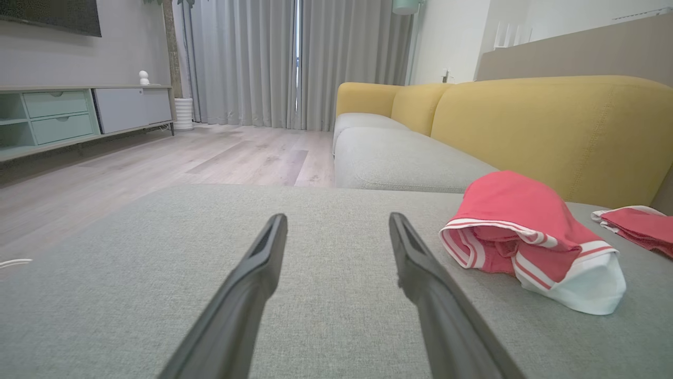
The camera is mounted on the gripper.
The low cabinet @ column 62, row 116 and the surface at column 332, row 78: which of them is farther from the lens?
surface at column 332, row 78
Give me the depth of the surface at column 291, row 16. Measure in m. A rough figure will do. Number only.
3.2
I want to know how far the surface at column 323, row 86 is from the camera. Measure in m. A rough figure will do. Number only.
3.6
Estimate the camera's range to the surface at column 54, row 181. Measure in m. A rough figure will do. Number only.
1.4
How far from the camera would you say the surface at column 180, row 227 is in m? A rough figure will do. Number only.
0.3
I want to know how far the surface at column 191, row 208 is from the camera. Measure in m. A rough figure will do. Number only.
0.4
